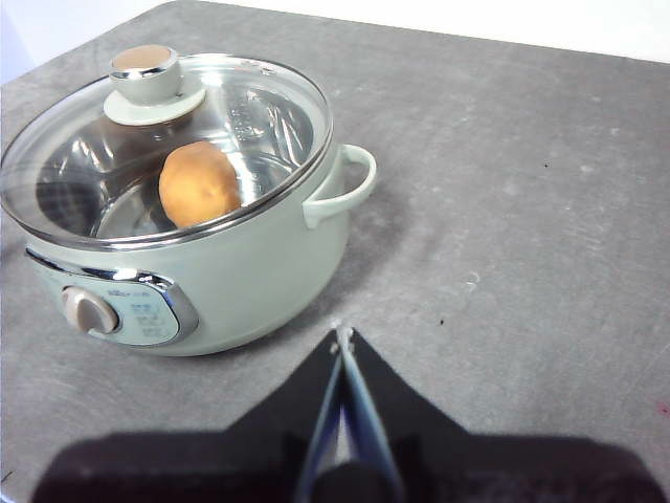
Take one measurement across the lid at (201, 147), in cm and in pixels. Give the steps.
Real size ≈ 23.5 cm
Edges: (9, 147), (326, 147)
Size in pixels = 326 − 9 = 317 px
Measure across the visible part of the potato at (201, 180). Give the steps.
Real size ≈ 6.1 cm
Edges: (159, 195), (234, 170)
Size in pixels = √((234 − 159)² + (195 − 170)²) = 79 px
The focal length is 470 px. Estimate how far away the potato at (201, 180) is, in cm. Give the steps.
Distance = focal length × real size / size in pixels = 470 × 6.1 / 79 = 36.3 cm
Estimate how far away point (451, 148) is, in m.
0.544
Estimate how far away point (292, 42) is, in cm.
78.0
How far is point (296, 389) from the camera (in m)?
0.093
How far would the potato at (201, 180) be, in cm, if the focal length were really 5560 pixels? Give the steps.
Distance = focal length × real size / size in pixels = 5560 × 6.1 / 79 = 429.3 cm
